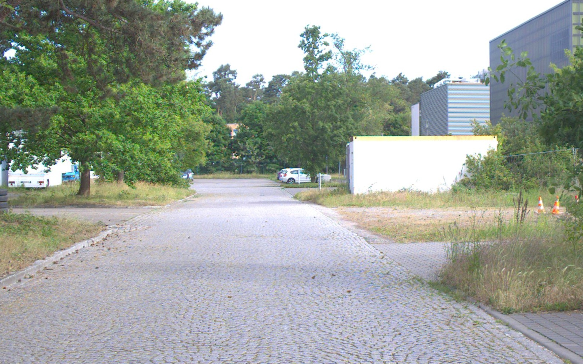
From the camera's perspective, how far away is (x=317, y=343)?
1102 cm

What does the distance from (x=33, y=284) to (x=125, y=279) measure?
1.29m

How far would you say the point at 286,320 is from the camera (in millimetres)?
12695

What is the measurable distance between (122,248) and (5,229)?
7.52 feet

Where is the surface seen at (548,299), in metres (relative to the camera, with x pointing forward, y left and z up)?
(14.04, -2.89, -1.32)

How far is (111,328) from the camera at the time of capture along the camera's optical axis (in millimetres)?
12103

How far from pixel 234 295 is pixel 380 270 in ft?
13.3

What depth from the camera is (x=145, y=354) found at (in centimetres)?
1052

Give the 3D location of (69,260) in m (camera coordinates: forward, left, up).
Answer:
(21.63, 3.82, -1.35)

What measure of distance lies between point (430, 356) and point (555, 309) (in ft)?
12.3

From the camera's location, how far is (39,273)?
18.9m

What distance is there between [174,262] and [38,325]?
24.2 ft

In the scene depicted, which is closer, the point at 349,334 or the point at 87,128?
the point at 349,334

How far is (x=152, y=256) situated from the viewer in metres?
21.9

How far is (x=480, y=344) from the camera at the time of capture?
37.0 feet

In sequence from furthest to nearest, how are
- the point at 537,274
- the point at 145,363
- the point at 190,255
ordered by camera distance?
1. the point at 190,255
2. the point at 537,274
3. the point at 145,363

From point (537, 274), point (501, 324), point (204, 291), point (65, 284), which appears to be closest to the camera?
point (501, 324)

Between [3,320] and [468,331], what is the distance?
15.9 ft

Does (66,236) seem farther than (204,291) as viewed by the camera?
Yes

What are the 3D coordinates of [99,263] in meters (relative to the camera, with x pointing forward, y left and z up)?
(20.40, 3.13, -1.33)

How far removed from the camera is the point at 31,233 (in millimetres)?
24291

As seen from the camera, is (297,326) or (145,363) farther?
(297,326)

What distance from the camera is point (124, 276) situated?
18020mm
